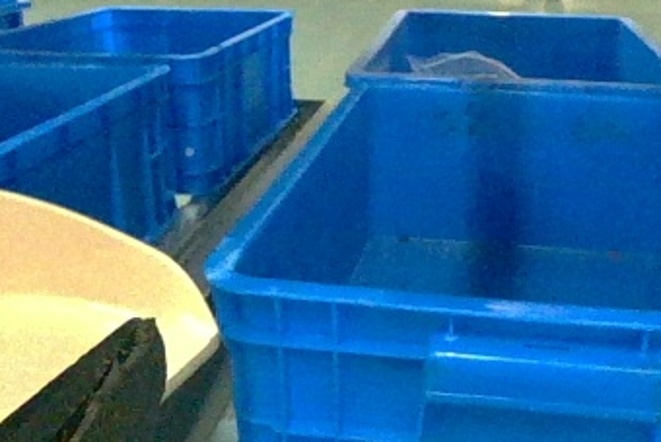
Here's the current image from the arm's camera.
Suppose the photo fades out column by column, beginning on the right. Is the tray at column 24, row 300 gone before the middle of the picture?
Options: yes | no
no
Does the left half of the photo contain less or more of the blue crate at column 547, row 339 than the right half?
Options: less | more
less
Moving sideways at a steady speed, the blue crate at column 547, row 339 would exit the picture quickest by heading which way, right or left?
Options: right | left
right
